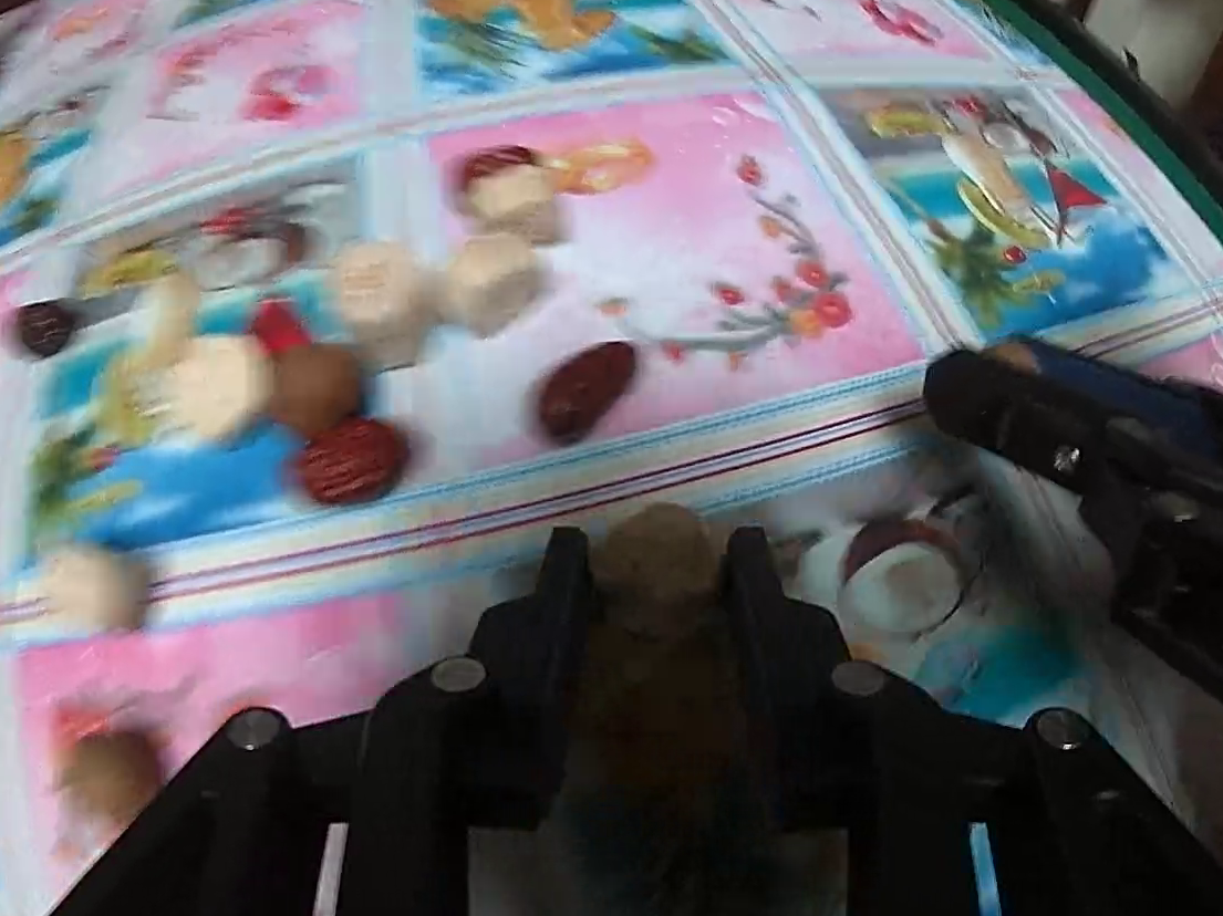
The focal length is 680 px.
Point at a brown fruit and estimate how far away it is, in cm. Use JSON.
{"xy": [589, 383], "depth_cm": 15.1}
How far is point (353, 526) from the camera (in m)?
0.14
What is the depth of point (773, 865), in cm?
10.8
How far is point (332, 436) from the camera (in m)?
0.14
